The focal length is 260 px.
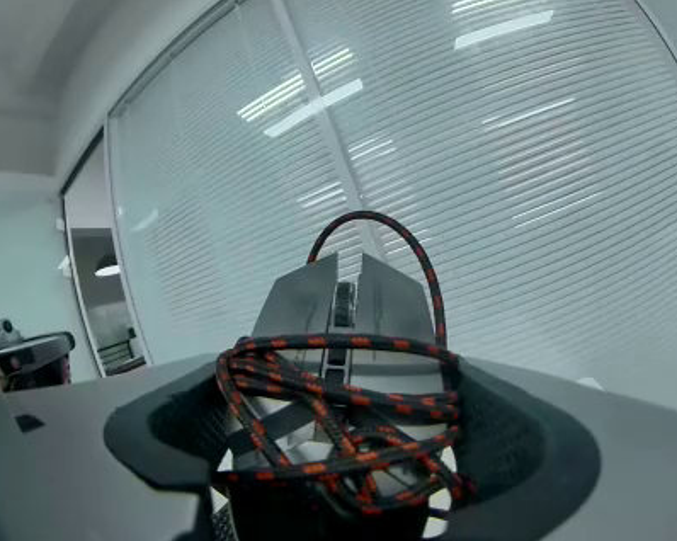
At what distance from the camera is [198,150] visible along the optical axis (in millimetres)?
788

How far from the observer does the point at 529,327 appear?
0.55 m

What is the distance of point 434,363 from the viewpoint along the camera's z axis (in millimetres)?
99

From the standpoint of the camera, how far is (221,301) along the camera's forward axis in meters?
0.83

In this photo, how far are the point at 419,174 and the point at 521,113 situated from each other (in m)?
0.30

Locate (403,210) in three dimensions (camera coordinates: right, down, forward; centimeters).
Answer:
(16.1, -14.4, 60.0)

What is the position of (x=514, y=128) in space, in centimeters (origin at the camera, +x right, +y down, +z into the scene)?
(42.7, -32.4, 48.1)

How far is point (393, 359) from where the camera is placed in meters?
0.10

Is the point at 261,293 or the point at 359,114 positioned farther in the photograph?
the point at 261,293

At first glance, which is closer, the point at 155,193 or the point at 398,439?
the point at 398,439

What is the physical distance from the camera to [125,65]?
0.82m

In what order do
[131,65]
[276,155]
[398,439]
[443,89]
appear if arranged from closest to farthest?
1. [398,439]
2. [443,89]
3. [276,155]
4. [131,65]

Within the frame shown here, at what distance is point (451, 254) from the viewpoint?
58.2cm

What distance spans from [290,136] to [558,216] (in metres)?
0.74

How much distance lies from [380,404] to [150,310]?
1.23 meters

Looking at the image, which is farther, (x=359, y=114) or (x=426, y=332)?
(x=359, y=114)

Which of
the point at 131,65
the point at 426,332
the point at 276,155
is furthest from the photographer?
the point at 131,65

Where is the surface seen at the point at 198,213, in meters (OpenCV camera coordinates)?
(-0.496, -0.188, 0.820)

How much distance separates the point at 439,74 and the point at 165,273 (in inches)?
45.49

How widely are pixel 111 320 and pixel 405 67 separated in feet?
18.11

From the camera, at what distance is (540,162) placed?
478 mm

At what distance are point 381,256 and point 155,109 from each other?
45.27 inches

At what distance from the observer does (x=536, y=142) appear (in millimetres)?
471
